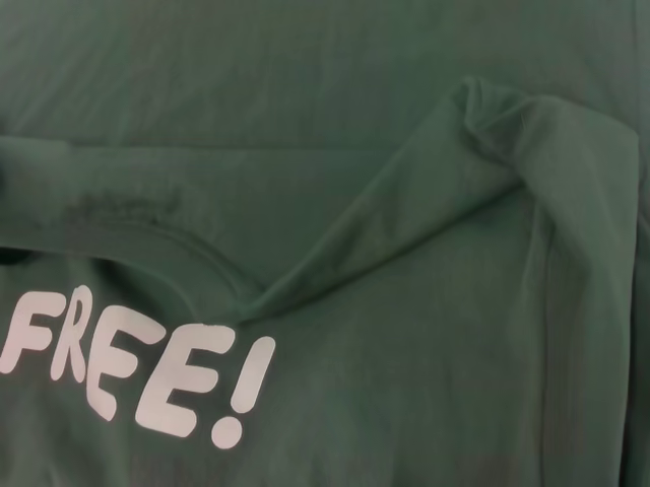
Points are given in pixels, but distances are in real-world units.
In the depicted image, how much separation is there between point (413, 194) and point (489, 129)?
0.038 meters

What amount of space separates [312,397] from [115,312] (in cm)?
12.6

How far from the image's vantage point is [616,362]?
20.1 cm

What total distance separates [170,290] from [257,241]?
5.8 cm

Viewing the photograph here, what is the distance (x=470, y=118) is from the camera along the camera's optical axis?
0.246 metres

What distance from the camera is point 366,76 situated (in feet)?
1.018

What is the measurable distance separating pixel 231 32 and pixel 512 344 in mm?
253

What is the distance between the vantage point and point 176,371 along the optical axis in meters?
0.295

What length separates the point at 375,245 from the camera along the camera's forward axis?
0.256m

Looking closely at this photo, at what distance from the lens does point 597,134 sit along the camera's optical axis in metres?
0.235

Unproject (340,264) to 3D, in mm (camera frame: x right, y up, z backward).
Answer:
(4, -8, -261)

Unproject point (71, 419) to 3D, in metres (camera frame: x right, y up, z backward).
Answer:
(-0.133, -0.090, -0.319)

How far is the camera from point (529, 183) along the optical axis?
233mm

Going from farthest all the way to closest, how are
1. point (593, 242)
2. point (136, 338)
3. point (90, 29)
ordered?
point (90, 29) → point (136, 338) → point (593, 242)

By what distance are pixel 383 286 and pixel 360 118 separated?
0.290ft

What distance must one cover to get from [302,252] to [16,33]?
360mm

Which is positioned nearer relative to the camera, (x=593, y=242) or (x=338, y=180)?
(x=593, y=242)

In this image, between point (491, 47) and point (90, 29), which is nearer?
point (491, 47)

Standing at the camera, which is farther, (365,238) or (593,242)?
(365,238)

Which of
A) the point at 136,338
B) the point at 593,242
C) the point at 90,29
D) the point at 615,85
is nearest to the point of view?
the point at 593,242

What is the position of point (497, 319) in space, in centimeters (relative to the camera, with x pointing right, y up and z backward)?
(6.2, -2.8, -23.1)

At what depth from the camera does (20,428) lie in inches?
13.12

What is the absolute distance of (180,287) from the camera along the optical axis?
12.05 inches
